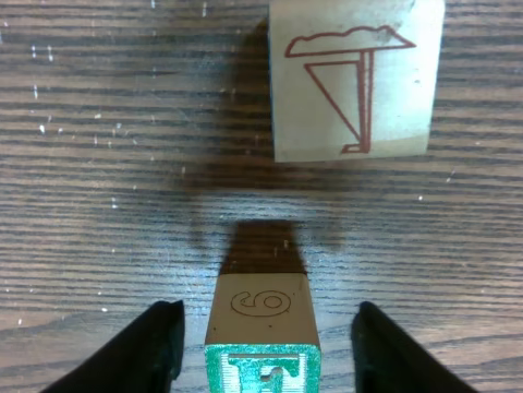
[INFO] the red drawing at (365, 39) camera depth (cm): 6.2
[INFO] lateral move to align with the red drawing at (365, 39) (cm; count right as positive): 2.0
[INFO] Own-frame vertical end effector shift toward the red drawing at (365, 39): up
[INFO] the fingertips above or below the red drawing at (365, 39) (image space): below
